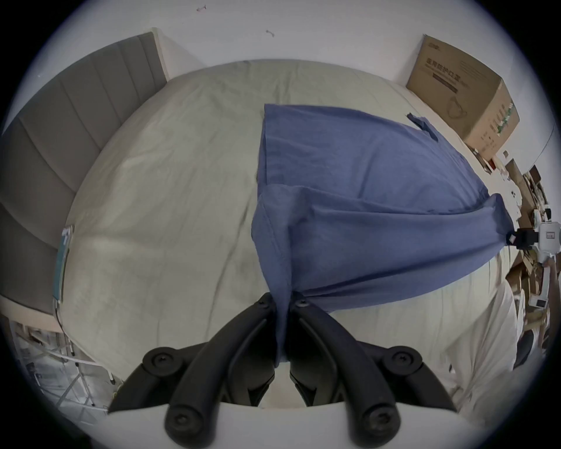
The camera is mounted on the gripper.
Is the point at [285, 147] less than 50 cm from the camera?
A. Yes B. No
A. Yes
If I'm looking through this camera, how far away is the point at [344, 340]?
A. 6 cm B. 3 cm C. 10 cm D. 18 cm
A. 6 cm
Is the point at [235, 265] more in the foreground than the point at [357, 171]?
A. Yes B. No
A. Yes
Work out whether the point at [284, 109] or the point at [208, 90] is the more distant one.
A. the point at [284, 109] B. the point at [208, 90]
B. the point at [208, 90]
